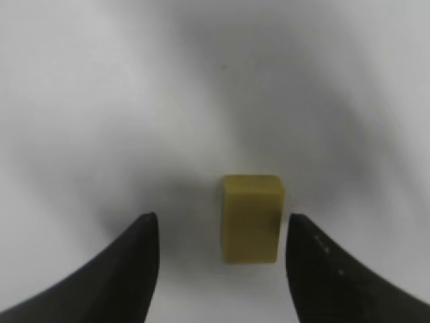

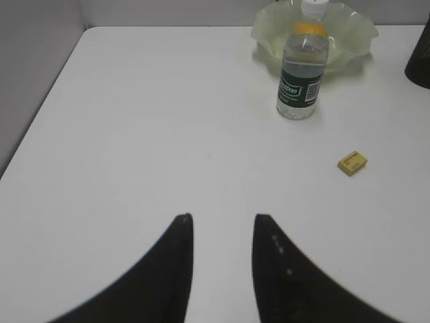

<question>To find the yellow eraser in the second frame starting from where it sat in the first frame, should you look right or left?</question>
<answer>right</answer>
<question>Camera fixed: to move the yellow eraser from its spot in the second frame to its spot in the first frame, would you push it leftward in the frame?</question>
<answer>yes</answer>
